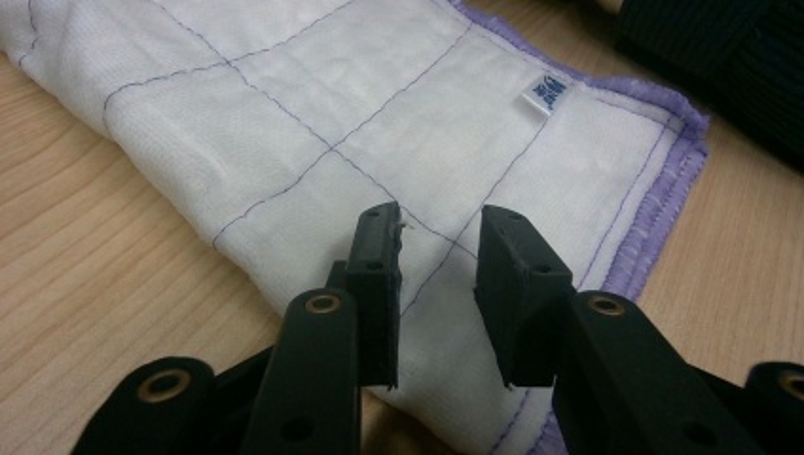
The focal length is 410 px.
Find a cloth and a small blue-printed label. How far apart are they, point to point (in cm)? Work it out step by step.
Cloth: at (294, 110), depth ≈ 13.1 cm
Small blue-printed label: at (545, 91), depth ≈ 15.5 cm
Offset in the image plane ≈ 9.0 cm
Depth offset = 15.5 − 13.1 = 2.4 cm
Straight-line distance = √(offset in the image plane² + depth offset²) = √(9.0² + 2.4²) = 9.3 cm
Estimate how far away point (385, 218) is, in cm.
9.0
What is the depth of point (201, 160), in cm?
9.5
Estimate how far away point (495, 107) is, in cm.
14.9
